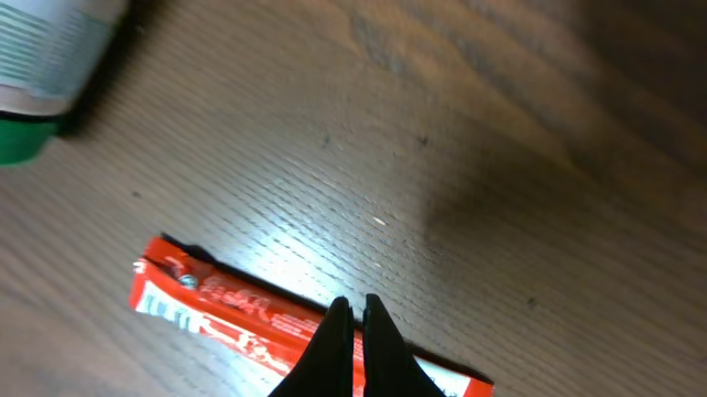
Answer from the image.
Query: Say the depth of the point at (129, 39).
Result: 157 millimetres
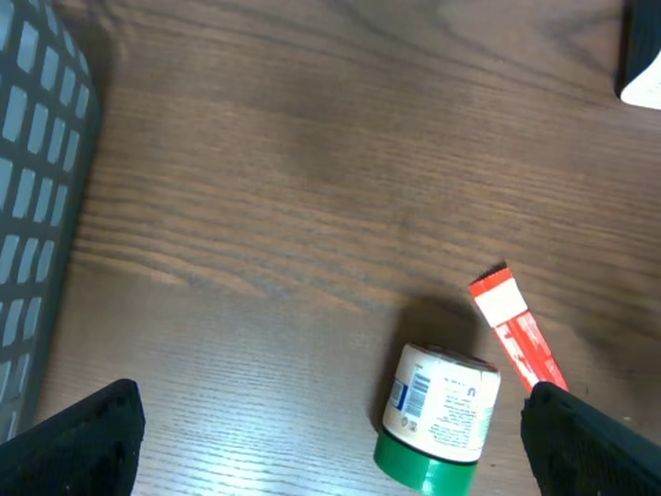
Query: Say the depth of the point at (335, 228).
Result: 343 millimetres
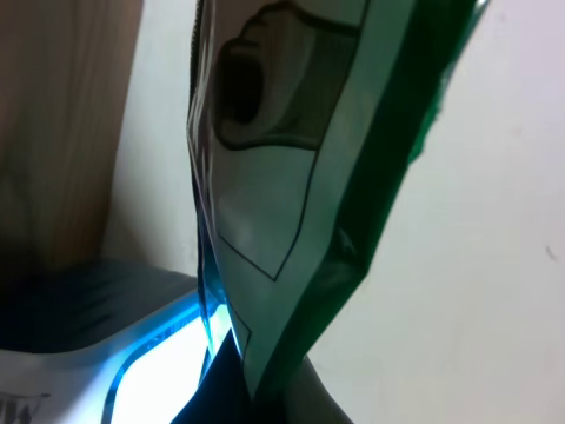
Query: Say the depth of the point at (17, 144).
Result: 142 millimetres
